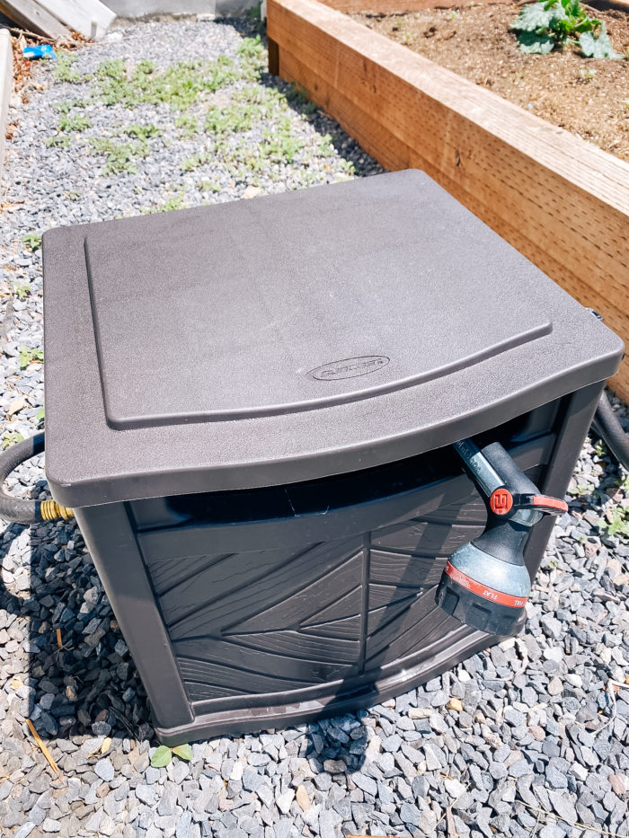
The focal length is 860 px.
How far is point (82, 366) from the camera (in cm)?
81.8
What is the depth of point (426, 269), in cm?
91.2
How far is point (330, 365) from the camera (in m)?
0.79
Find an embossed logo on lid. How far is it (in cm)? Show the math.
Location: (349, 367)
Endpoints: (309, 375), (390, 359)
Apparent size = √((390 - 309)² + (375 - 359)²) = 83 px
Real size ≈ 7.6 cm
Depth = focal length × real size / apparent size = 860 × 7.6 / 83 = 78.7 cm
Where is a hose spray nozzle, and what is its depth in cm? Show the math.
Location: (499, 547)
Endpoints: (482, 630), (508, 454)
Apparent size = √((508 - 482)² + (630 - 454)²) = 178 px
Real size ≈ 16.6 cm
Depth = focal length × real size / apparent size = 860 × 16.6 / 178 = 80.2 cm
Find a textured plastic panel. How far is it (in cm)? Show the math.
Location: (295, 341)
Endpoints: (48, 368), (596, 319)
Apparent size = √((596 - 48)² + (368 - 319)²) = 550 px
Real size ≈ 53.2 cm
Depth = focal length × real size / apparent size = 860 × 53.2 / 550 = 83.2 cm
